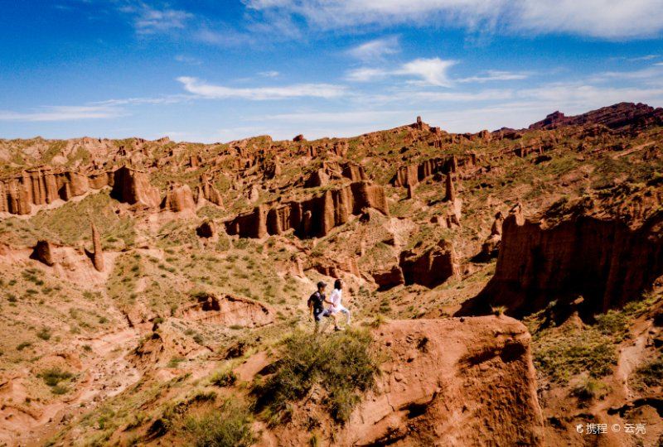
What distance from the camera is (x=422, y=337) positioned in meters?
8.34

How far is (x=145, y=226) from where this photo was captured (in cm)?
5762

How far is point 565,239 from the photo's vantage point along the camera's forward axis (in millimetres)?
22438

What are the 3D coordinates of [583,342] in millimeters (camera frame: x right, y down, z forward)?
(10856, 5116, 15938)

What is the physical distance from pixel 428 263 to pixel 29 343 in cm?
3637

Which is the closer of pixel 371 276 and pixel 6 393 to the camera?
pixel 6 393

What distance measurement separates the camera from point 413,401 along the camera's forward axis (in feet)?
24.8

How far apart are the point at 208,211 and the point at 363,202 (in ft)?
91.3

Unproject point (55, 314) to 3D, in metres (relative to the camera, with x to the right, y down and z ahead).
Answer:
(-21.77, 7.21, 29.19)

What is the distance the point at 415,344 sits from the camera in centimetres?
825

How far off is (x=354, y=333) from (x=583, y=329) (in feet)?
48.3

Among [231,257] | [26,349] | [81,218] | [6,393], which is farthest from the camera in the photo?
[81,218]

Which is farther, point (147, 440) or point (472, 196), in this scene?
point (472, 196)

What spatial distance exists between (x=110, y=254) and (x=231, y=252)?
14555mm

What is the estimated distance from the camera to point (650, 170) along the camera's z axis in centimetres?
6225

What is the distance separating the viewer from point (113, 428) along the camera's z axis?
1198cm

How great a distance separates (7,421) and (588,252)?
107 feet

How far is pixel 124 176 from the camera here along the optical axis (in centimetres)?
6234

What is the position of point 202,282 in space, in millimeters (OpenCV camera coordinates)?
(-13512, 6213, 38844)

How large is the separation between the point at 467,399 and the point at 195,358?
21.3m

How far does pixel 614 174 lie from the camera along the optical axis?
70.6m

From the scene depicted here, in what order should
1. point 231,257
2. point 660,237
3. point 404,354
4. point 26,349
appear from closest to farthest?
point 404,354
point 660,237
point 26,349
point 231,257
